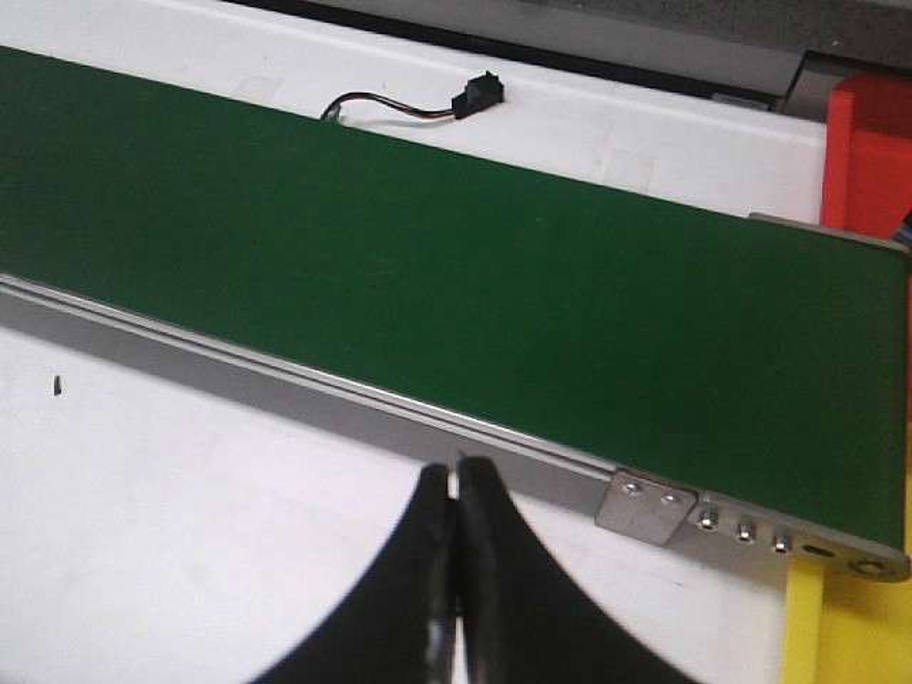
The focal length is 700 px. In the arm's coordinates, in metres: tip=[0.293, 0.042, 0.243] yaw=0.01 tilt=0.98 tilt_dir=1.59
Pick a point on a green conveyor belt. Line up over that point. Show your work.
Green conveyor belt: at (717, 352)
Going straight down, the gripper lands at: (474, 682)
Error right in the picture ≈ 0.111 m
Error up in the picture ≈ 0.130 m
Picture right, in the arm's axes = (cos(yaw), sin(yaw)) = (cos(0.01), sin(0.01)) = (1.000, 0.010)
Picture up, in the arm's axes = (-sin(yaw), cos(yaw)) = (-0.010, 1.000)
Move = error right · picture right + error up · picture up = 0.111 · (1.000, 0.010) + 0.130 · (-0.010, 1.000) = (0.110, 0.131) m
New position = tip + move = (0.293, 0.042) + (0.110, 0.131) = (0.403, 0.173) m
Distance to move = √(0.110² + 0.131²) = 0.171 m
Already lined up (within 0.02 m)? 0.171 ≥ 0.02, so no
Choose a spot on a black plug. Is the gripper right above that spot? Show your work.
Black plug: at (482, 93)
Going straight down, the gripper lands at: (474, 682)
Error right in the picture ≈ 0.014 m
Error up in the picture ≈ 0.382 m
Picture right, in the arm's axes = (cos(yaw), sin(yaw)) = (cos(0.01), sin(0.01)) = (1.000, 0.010)
Picture up, in the arm's axes = (-sin(yaw), cos(yaw)) = (-0.010, 1.000)
Move = error right · picture right + error up · picture up = 0.014 · (1.000, 0.010) + 0.382 · (-0.010, 1.000) = (0.010, 0.382) m
New position = tip + move = (0.293, 0.042) + (0.010, 0.382) = (0.303, 0.424) m
Distance to move = √(0.010² + 0.382²) = 0.382 m
Lined up (within 0.02 m)? 0.382 ≥ 0.02, so no
